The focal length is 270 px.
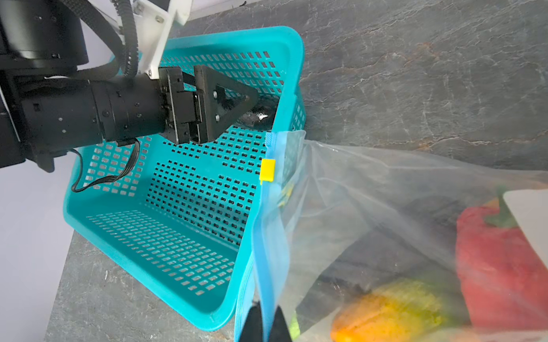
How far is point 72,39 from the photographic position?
0.189 meters

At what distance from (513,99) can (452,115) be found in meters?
0.045

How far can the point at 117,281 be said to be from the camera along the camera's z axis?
45.7cm

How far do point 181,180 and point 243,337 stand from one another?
0.375m

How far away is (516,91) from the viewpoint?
9.40 inches

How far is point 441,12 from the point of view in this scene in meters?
0.282

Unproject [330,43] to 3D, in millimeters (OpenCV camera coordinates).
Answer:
(71, -152, 340)

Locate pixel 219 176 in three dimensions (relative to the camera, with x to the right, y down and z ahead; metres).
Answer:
(-0.080, 0.007, 0.385)

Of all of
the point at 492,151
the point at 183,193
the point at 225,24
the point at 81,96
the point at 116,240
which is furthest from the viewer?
the point at 225,24

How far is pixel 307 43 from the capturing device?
14.07 inches

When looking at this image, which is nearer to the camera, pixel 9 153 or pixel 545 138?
pixel 9 153

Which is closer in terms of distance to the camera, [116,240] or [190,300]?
[190,300]

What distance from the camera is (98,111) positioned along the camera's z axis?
0.213m

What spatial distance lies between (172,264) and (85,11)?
232 mm

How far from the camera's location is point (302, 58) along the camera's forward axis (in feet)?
0.745

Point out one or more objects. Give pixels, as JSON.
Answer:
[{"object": "zip-top bag", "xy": [372, 196]}]

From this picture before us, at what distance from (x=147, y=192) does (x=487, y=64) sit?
0.481 m

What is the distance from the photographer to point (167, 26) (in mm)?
237
